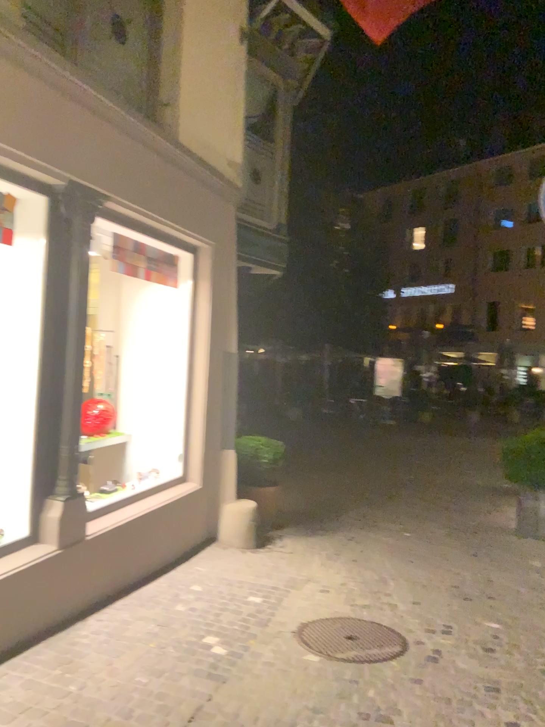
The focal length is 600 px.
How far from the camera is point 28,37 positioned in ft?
10.6

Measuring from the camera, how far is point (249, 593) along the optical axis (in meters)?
4.63

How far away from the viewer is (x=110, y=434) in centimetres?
411

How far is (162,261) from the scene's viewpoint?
16.3 ft

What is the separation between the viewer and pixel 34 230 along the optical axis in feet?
12.6

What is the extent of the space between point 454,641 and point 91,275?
3.34 m

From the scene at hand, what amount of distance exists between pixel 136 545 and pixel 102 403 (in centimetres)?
119

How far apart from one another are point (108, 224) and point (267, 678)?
117 inches

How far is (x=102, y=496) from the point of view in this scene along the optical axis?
432 cm

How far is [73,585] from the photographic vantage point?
3775 millimetres

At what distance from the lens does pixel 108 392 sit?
13.4 ft

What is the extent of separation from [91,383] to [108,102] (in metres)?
1.80

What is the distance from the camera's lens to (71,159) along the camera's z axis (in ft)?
11.6

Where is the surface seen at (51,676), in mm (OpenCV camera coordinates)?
(-1150, 1672, 3156)

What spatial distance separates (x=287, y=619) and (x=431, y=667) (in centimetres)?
105

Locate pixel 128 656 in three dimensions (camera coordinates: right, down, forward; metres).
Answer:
(-0.82, 1.71, 3.45)

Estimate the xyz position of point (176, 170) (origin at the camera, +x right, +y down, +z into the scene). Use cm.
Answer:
(-74, -144, 471)
